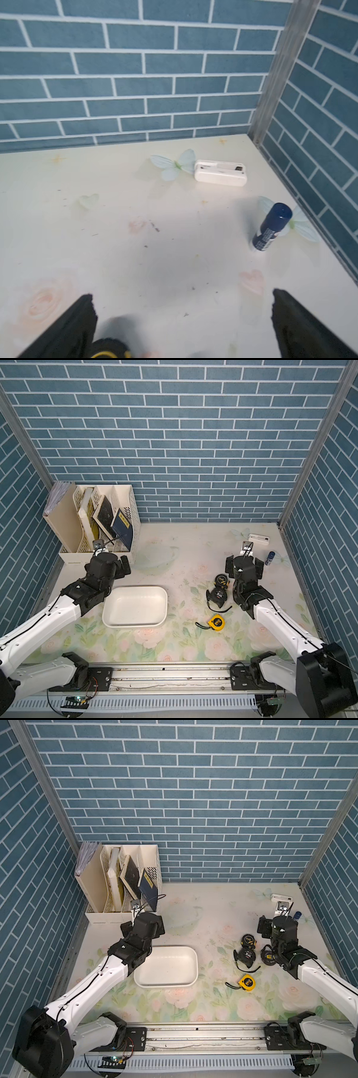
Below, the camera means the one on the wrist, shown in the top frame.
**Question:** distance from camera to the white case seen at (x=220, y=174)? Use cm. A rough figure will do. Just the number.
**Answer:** 40

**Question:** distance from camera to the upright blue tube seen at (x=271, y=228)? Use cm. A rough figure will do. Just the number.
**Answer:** 27

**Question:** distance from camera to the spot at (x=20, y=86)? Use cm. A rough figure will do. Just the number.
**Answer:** 39

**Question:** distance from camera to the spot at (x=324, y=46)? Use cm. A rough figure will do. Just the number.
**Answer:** 39

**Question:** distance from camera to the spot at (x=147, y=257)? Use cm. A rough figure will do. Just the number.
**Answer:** 30

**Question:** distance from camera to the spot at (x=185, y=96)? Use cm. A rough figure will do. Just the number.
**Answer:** 48

